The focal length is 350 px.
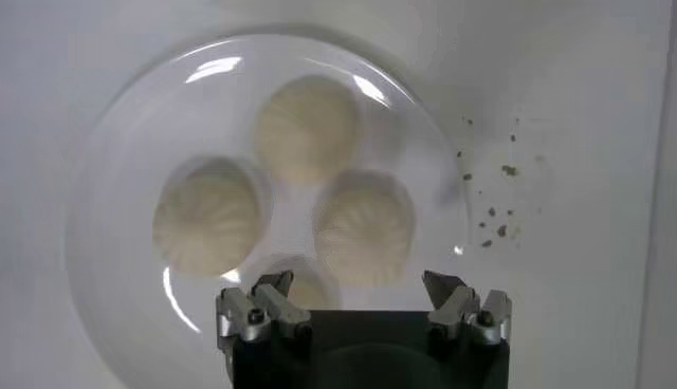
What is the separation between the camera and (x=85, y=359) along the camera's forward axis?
0.284 metres

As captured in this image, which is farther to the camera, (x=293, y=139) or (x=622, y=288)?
(x=622, y=288)

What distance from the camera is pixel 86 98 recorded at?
11.00 inches

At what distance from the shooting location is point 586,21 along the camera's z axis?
0.318 m

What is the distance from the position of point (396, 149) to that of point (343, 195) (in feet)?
0.195

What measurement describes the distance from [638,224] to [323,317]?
0.340 meters

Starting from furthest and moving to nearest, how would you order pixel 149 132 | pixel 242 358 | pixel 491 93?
1. pixel 491 93
2. pixel 149 132
3. pixel 242 358

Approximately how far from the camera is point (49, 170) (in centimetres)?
27.8

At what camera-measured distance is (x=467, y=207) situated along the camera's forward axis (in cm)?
29.5

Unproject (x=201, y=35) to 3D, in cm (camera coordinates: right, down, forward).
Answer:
(-11.7, -13.4, 28.6)

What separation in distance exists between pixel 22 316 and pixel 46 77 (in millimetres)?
194

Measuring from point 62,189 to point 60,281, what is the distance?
0.076 meters

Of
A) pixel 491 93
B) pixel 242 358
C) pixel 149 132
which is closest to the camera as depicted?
pixel 242 358

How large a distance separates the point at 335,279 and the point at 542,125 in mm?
235

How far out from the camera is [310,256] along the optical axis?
0.973ft

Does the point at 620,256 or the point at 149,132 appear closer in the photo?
the point at 149,132

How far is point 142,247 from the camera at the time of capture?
27.9 cm

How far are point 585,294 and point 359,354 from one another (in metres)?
0.297

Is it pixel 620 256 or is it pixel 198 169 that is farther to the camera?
pixel 620 256

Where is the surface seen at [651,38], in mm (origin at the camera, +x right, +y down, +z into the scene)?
(290, -148, 324)

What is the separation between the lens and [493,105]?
1.027 ft

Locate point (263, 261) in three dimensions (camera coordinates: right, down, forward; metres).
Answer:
(-0.066, 0.055, 0.293)

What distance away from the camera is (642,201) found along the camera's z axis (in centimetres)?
32.9
